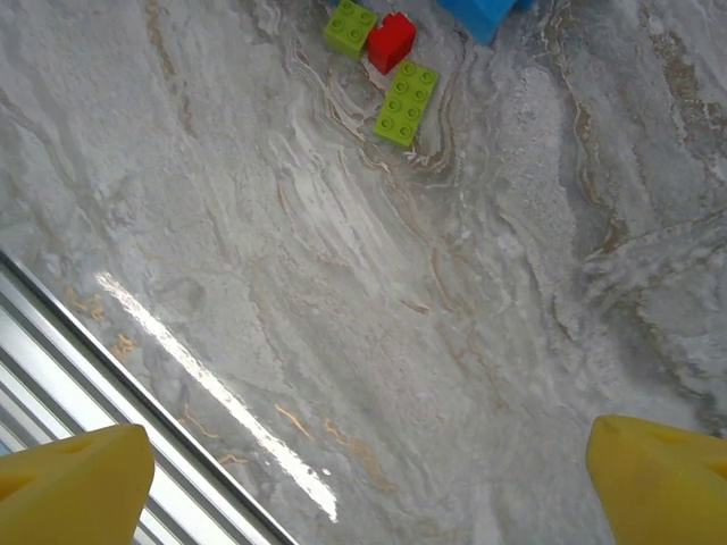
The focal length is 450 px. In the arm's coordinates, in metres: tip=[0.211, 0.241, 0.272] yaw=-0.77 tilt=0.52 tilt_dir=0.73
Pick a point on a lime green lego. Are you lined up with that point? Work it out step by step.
Lime green lego: pixel (347, 31)
Going straight down, the gripper lands at: (355, 343)
Gap right in the image ~ -0.003 m
Gap up in the image ~ 0.240 m
Image right, in the arm's axes = (cos(yaw), sin(yaw)) = (cos(-0.77), sin(-0.77)) = (0.718, -0.696)
Image up, in the arm's axes = (-sin(yaw), cos(yaw)) = (0.696, 0.718)
Move = gap right * image right + gap up * image up = -0.003 * (0.718, -0.696) + 0.240 * (0.696, 0.718) = (0.165, 0.174) m
New position = tip + move = (0.211, 0.241) + (0.165, 0.174) = (0.376, 0.415) m
Length of the move = sqrt(0.165**2 + 0.174**2) = 0.240 m
Lined up (within 0.02 m)? 0.240 >= 0.02, so no
